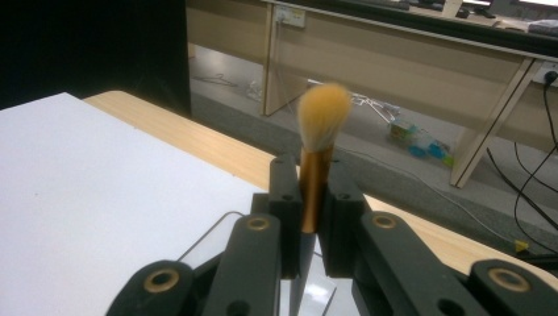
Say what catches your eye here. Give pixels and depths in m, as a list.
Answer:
- makeup brush [321,117]: 0.076 m

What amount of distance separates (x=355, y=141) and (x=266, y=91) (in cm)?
64.7

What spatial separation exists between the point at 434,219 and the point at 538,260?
1.307ft

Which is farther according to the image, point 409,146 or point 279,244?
point 409,146

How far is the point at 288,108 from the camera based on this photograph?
6.742 ft

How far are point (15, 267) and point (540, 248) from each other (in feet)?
5.645

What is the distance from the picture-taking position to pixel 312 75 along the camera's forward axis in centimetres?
165.5

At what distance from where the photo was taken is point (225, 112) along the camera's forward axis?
1.927m

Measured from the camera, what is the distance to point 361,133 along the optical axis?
1.880 m

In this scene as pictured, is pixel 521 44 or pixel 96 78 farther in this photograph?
pixel 96 78

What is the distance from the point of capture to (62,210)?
310 mm

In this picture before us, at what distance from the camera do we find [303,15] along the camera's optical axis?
1.480 metres

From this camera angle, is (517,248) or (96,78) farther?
(517,248)

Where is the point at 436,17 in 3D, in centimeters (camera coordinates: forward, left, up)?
(86.5, -48.2, 43.2)

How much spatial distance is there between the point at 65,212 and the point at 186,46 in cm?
119.2

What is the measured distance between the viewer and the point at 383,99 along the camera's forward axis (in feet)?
4.930

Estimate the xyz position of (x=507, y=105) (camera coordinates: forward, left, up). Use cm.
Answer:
(120.0, -97.0, 22.5)

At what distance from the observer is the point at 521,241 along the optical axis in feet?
4.141
